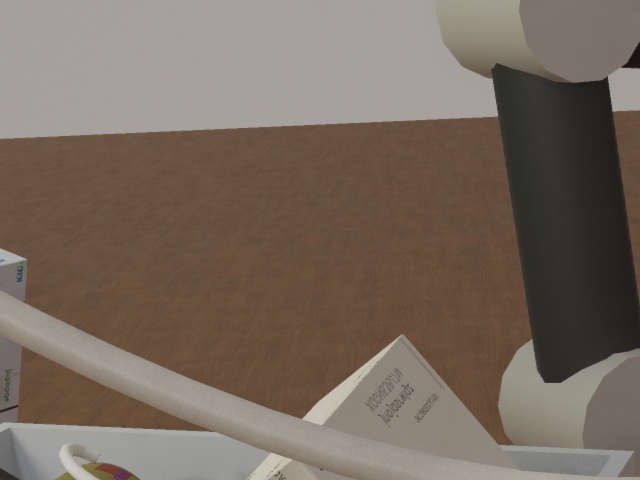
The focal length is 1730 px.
the spot at pixel (569, 388) distance to camera = 1.27 m
farther from viewpoint the spot at pixel (202, 392) vs the spot at pixel (621, 436) = the spot at pixel (621, 436)
the spot at pixel (598, 417) distance from lens = 1.25 m
nearer the camera, the spot at pixel (53, 418) or the spot at pixel (519, 201) = the spot at pixel (519, 201)
the spot at pixel (497, 432) depth value = 1.67 m
